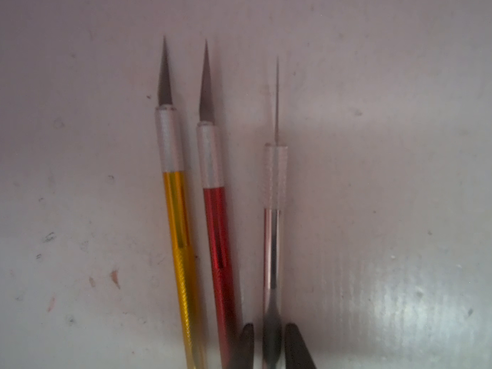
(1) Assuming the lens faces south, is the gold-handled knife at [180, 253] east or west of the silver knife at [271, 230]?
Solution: east
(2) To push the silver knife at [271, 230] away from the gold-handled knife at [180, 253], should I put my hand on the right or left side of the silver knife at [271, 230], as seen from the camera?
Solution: left
